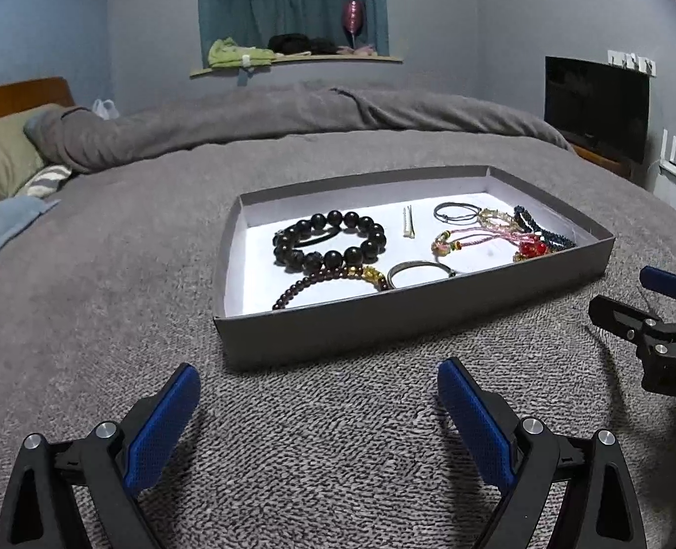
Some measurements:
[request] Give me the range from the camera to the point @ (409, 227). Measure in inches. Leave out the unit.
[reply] 10.4
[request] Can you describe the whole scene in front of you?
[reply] I'm looking across a bed with a grey cover, where a shallow grey box with a white inside holds beaded bracelets and other small accessories. Gripper jaws with blue pads are at the bottom of my view, and part of another is at the right edge. Behind the bed there is a window ledge with cloth items on it, and a black screen stands to the right.
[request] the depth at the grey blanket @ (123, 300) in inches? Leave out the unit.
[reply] 7.6
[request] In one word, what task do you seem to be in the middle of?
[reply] Organizing
